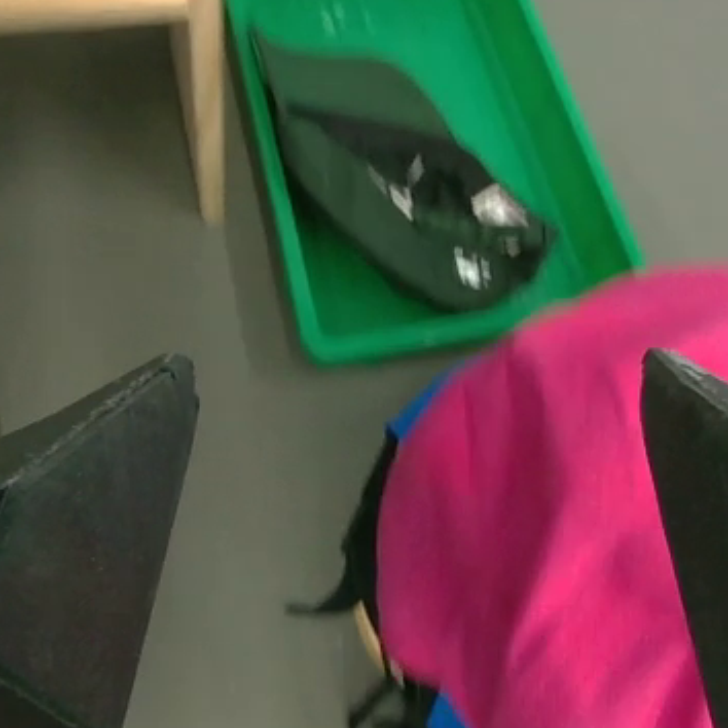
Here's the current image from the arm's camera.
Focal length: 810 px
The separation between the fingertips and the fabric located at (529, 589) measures 13 centimeters.
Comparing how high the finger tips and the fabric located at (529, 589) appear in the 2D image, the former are higher.
